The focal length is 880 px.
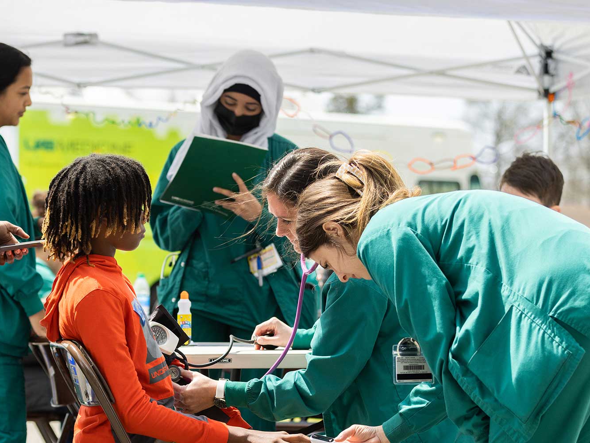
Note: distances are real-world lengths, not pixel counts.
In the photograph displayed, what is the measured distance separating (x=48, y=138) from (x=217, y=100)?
3488 millimetres

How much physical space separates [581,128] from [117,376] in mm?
4407

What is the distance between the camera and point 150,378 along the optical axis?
2197mm

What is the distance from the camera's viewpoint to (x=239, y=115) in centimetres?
370

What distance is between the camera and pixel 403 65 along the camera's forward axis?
5956 millimetres

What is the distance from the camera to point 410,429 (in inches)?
75.0

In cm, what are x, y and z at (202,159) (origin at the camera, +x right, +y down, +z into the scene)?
(-34, -23, 327)

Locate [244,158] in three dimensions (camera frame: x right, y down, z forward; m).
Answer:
(-0.19, -0.24, 3.33)

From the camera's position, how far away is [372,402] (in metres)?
2.32

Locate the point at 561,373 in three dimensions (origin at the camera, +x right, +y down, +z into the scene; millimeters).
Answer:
(447, 256, 1534)

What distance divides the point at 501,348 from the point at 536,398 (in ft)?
0.33

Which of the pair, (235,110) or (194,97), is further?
(194,97)

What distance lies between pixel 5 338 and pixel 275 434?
1381mm

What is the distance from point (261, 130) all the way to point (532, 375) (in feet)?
7.67

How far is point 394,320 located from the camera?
90.5 inches

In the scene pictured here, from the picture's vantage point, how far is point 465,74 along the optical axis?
20.2ft

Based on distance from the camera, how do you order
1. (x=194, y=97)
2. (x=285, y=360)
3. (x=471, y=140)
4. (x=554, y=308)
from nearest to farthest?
(x=554, y=308)
(x=285, y=360)
(x=194, y=97)
(x=471, y=140)

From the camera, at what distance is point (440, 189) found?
857 centimetres

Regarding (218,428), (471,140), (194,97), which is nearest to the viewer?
(218,428)

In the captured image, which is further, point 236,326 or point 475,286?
point 236,326

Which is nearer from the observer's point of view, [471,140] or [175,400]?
[175,400]

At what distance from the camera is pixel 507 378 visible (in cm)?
155

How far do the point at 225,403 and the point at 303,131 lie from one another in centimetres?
563
